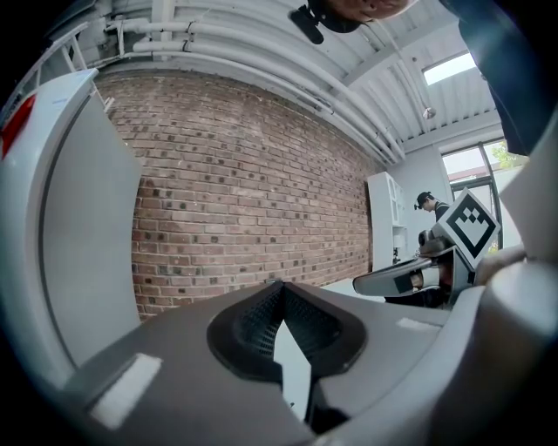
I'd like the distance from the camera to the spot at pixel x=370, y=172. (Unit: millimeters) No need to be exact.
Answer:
about 1708 mm
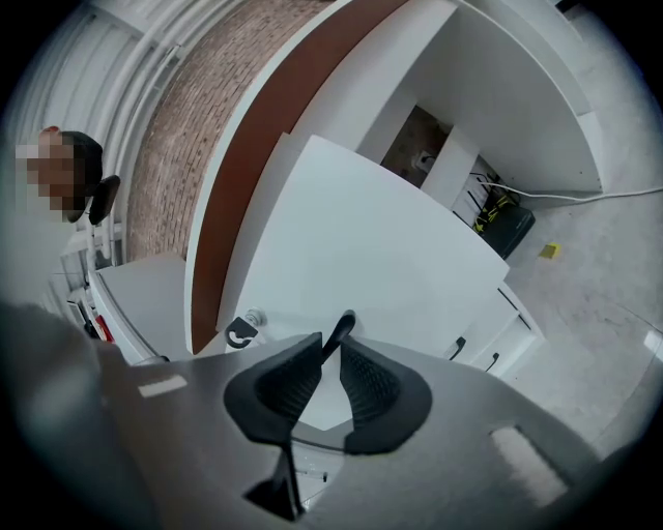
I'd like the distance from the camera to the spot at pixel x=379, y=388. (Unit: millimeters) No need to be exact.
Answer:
about 66 mm
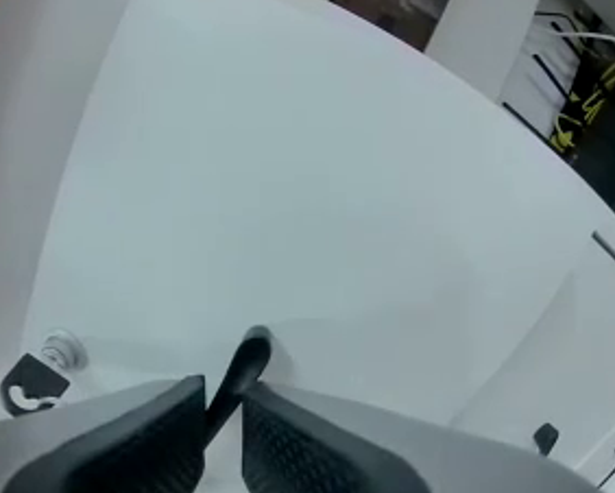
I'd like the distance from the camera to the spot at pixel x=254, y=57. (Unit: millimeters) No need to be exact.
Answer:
about 93 mm
